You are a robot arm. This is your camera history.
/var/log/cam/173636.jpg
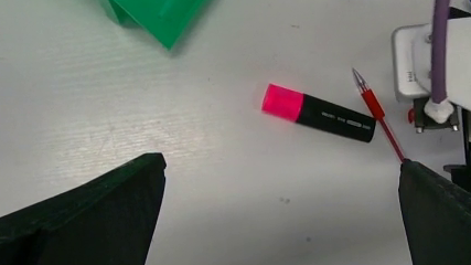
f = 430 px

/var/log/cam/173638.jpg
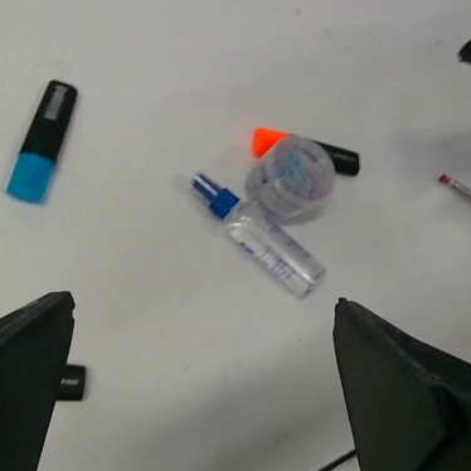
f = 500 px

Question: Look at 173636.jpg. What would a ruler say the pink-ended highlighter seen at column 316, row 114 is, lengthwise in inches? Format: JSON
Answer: {"value_in": 4.2}

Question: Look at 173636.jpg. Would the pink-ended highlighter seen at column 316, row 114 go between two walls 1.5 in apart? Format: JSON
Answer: {"value": true}

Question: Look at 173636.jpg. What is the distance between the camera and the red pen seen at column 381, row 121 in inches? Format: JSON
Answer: {"value_in": 16.1}

